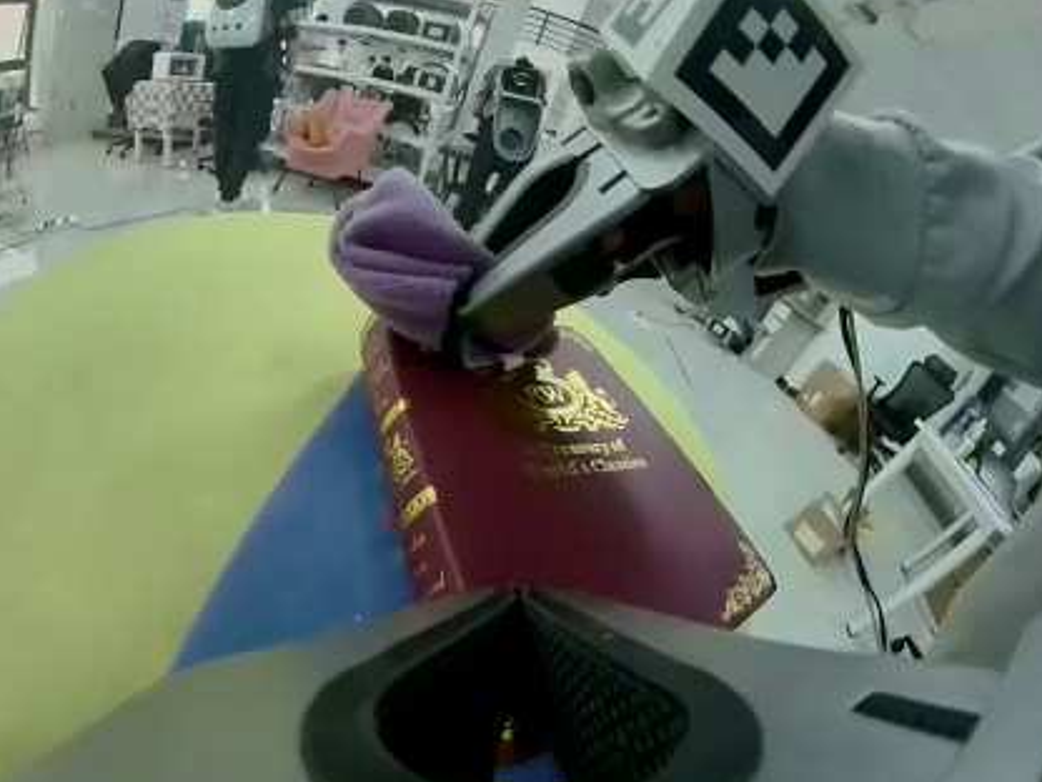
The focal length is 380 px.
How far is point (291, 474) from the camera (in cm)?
15.6
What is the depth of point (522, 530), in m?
0.140
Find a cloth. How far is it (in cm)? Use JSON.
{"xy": [407, 259], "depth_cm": 16.7}
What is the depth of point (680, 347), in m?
3.174
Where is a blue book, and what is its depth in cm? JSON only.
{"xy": [311, 562], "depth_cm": 13.2}
